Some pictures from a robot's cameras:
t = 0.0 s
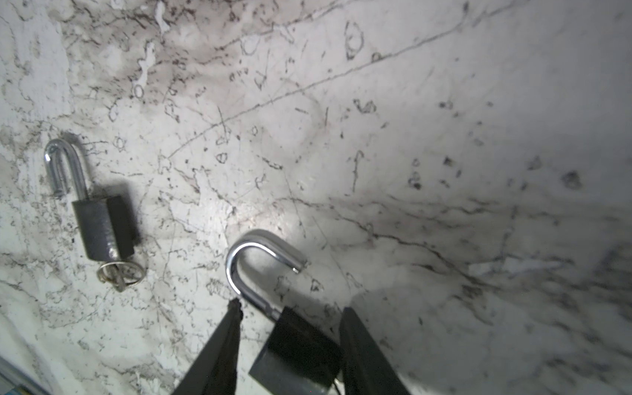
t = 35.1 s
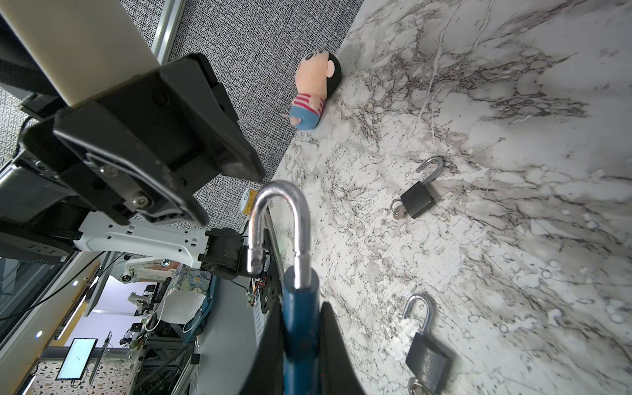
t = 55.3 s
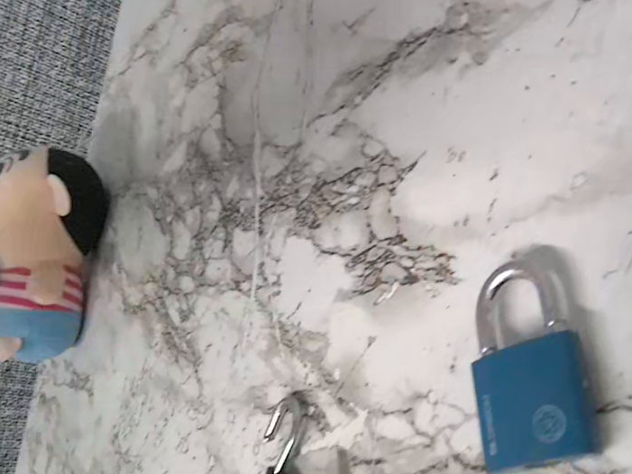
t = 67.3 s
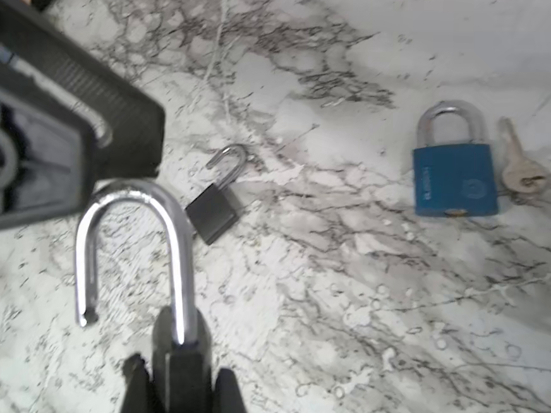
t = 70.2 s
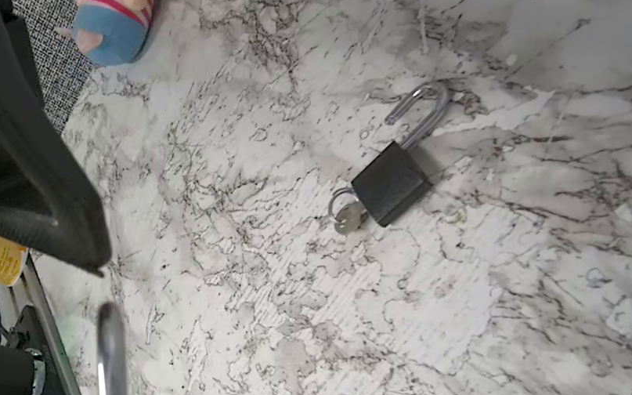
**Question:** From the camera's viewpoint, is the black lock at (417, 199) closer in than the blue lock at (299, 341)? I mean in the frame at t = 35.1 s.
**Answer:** Nope.

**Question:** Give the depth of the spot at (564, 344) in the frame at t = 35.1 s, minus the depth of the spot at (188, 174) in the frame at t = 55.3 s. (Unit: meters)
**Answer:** -0.311 m.

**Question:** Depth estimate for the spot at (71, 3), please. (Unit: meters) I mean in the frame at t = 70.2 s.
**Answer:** Approximately 0.654 m.

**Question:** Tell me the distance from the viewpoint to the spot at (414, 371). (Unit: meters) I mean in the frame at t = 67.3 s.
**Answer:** Approximately 0.237 m.

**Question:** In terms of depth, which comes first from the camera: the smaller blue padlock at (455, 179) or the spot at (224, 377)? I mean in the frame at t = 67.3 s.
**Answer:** The spot at (224, 377).

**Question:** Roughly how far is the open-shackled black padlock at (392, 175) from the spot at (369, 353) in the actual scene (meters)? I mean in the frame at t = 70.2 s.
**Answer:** Approximately 0.082 m.

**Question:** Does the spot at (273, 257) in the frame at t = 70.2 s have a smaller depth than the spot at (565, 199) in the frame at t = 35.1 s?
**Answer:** Nope.

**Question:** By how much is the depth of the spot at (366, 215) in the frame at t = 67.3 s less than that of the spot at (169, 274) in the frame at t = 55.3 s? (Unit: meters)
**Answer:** 0.173 m.

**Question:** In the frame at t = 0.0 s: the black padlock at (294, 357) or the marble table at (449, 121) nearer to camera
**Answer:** The marble table.

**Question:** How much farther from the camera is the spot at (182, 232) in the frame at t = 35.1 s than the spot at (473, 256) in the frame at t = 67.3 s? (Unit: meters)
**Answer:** 0.180 m.

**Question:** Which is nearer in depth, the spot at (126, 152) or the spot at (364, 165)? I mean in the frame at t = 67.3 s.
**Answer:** The spot at (126, 152).

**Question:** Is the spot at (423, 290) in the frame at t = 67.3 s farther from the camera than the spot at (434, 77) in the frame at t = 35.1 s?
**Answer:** Nope.

